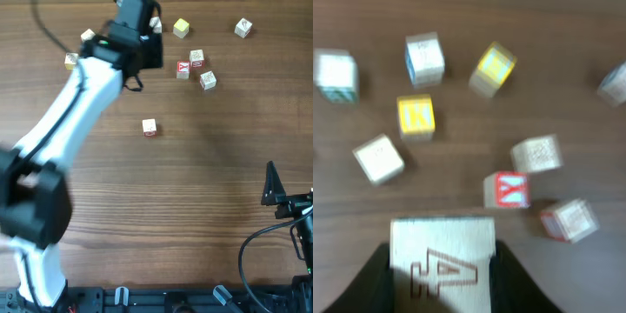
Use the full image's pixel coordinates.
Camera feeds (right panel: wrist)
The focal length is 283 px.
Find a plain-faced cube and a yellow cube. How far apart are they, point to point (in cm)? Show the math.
Plain-faced cube: at (378, 158), depth ≈ 24.2 cm
Yellow cube: at (415, 117), depth ≈ 25.6 cm
Difference across the image ≈ 4.8 cm
Depth difference = 25.6 - 24.2 = 1.4 cm
Straight-line distance = √(difference across the image² + depth difference²) = √(4.8² + 1.4²) = 5.0 cm
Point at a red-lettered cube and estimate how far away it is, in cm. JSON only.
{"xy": [506, 190], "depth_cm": 25.5}
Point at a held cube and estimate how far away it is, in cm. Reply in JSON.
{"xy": [444, 248], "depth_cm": 7.9}
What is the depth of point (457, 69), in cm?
31.0
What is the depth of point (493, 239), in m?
0.082
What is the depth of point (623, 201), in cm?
30.9
